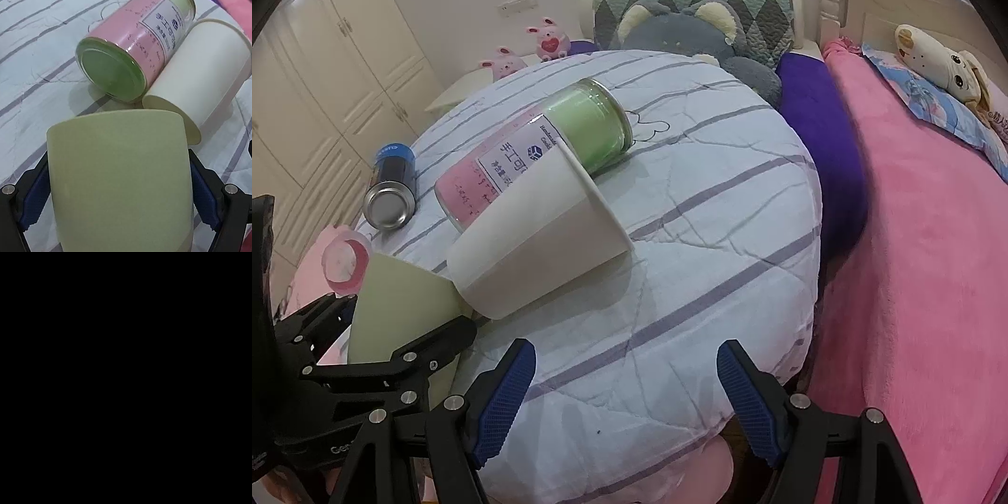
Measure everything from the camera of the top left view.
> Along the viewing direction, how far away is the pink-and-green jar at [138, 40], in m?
0.114 meters
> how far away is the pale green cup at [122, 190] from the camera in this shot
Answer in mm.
69 millimeters
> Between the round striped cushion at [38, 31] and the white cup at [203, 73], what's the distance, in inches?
8.1 inches
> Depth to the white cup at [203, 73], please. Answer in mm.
109 millimeters
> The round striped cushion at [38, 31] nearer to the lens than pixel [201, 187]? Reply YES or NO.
NO
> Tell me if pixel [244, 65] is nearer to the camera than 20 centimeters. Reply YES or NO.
YES
